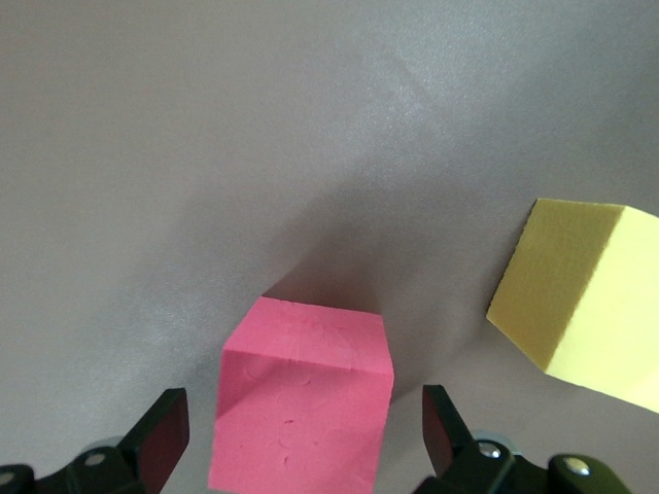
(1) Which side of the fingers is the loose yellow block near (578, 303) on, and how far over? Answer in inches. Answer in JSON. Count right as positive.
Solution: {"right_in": 3.6}
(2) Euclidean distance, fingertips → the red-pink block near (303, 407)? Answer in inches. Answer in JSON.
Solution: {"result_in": 0.9}
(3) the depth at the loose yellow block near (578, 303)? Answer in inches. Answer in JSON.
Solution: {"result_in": 5.1}
